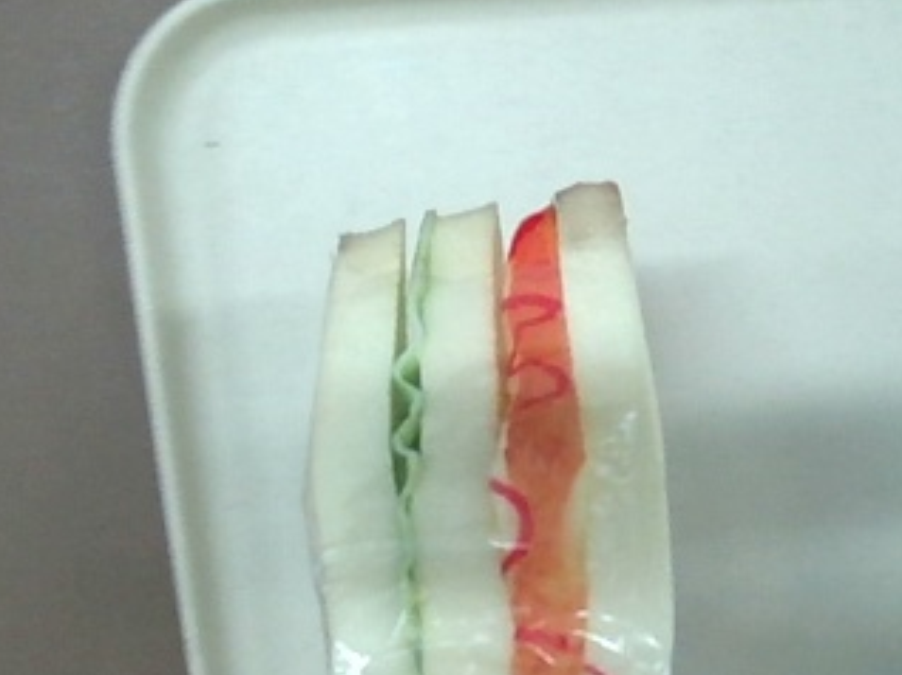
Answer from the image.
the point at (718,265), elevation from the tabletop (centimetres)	0
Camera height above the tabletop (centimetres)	26
